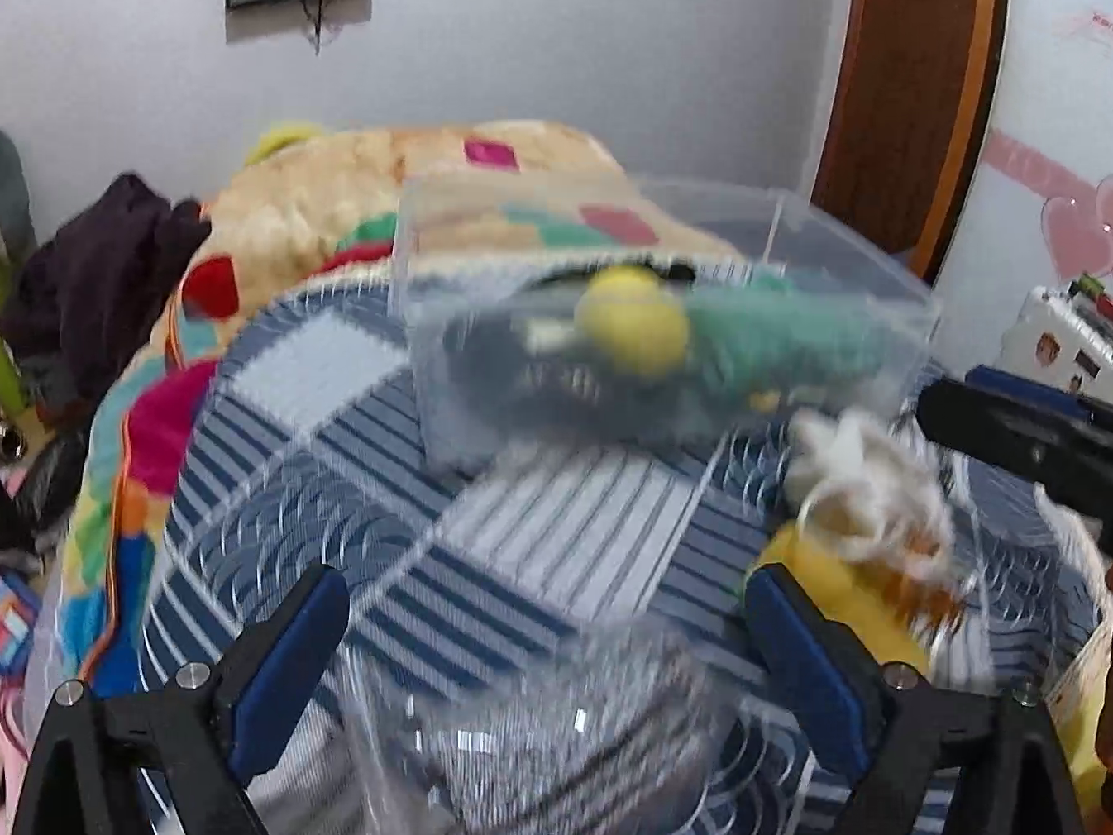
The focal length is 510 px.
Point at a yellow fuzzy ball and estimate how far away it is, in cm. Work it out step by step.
Location: (628, 313)
Endpoints: (605, 353), (667, 291)
Span in the image = sqrt((667 - 605)^2 + (353 - 291)^2) = 88 px
Actual span ≈ 3.0 cm
Depth = focal length * actual span / span in the image = 510 * 3.0 / 88 = 17.4 cm
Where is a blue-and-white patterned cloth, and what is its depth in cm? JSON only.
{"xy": [471, 579], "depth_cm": 16.1}
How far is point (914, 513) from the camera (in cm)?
12.6
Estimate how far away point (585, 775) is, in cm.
9.1
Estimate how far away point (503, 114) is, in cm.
137.6
